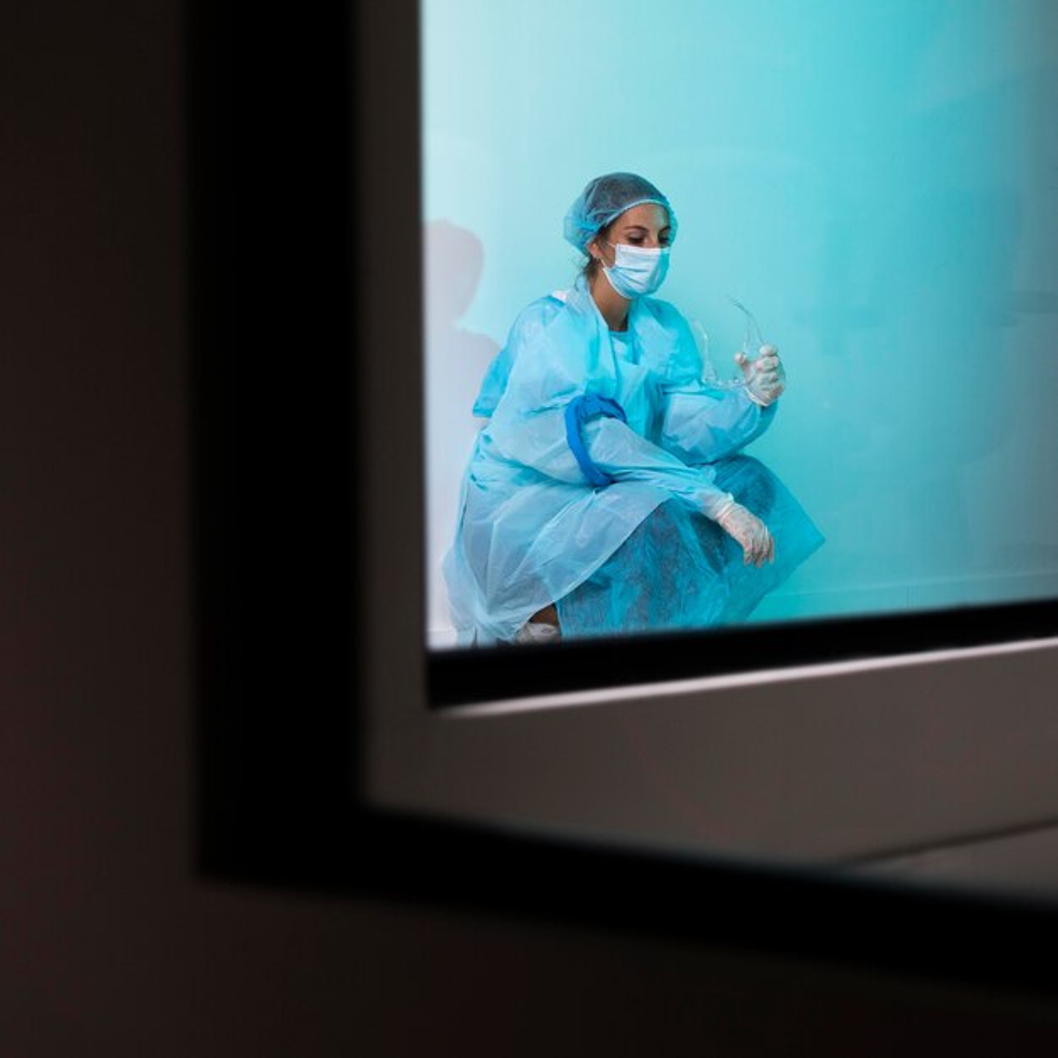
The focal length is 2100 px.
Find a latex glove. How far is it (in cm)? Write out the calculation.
Position in the image: (747, 533)
Edge pixels: (724, 504), (769, 561)
Size in pixels = √((769 − 724)² + (561 − 504)²) = 73 px
Physical size ≈ 14.1 cm
Distance = focal length × physical size / size in pixels = 2100 × 14.1 / 73 = 405.6 cm
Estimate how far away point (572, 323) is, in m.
3.96
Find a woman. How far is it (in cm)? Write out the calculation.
Position in the image: (617, 457)
Edge pixels: (607, 632), (631, 176)
Size in pixels = √((631 − 607)² + (632 − 176)²) = 457 px
Physical size ≈ 85.7 cm
Distance = focal length × physical size / size in pixels = 2100 × 85.7 / 457 = 393.8 cm
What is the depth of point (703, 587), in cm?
397.1
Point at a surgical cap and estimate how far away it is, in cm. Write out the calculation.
Position in the image: (609, 205)
Edge pixels: (565, 223), (656, 188)
Size in pixels = √((656 − 565)² + (223 − 188)²) = 97 px
Physical size ≈ 18.9 cm
Distance = focal length × physical size / size in pixels = 2100 × 18.9 / 97 = 409.2 cm
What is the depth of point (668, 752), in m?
2.74
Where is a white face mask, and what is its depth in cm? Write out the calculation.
Position in the image: (638, 269)
Edge pixels: (605, 276), (668, 262)
Size in pixels = √((668 − 605)² + (276 − 262)²) = 65 px
Physical size ≈ 12.4 cm
Distance = focal length × physical size / size in pixels = 2100 × 12.4 / 65 = 400.6 cm
